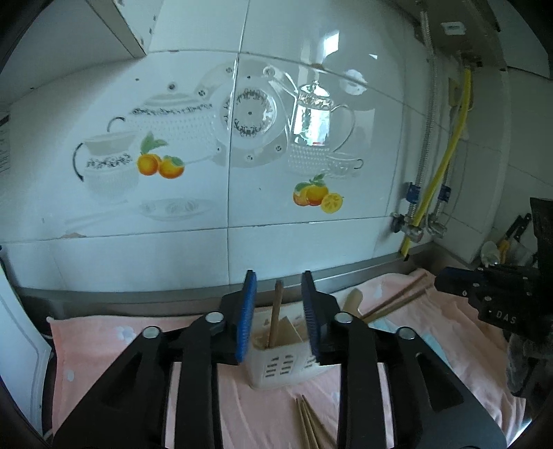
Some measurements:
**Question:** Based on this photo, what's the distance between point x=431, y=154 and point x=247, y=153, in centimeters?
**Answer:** around 45.5 centimeters

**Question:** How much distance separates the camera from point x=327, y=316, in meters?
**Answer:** around 0.086 meters

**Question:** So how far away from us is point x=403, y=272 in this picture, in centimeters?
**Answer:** around 51.4 centimeters

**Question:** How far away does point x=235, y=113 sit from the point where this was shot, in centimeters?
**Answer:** around 24.4 centimeters

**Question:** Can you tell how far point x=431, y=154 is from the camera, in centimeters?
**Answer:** around 41.5 centimeters

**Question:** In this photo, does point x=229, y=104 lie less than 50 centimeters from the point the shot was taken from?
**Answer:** yes

